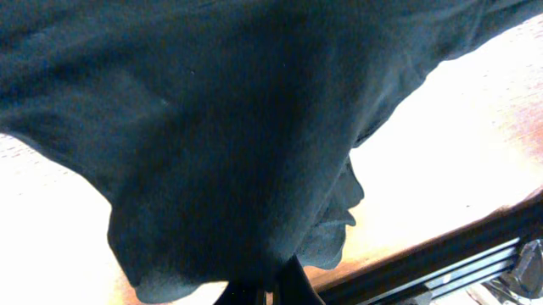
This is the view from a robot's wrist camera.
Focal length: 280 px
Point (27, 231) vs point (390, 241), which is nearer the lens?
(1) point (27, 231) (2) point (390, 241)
(1)
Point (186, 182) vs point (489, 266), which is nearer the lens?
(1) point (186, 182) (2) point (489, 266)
(1)
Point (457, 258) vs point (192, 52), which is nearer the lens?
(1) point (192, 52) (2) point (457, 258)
(1)
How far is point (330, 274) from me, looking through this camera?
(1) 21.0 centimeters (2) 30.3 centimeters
(1)
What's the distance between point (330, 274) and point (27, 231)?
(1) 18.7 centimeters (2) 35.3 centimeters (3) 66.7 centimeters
(1)
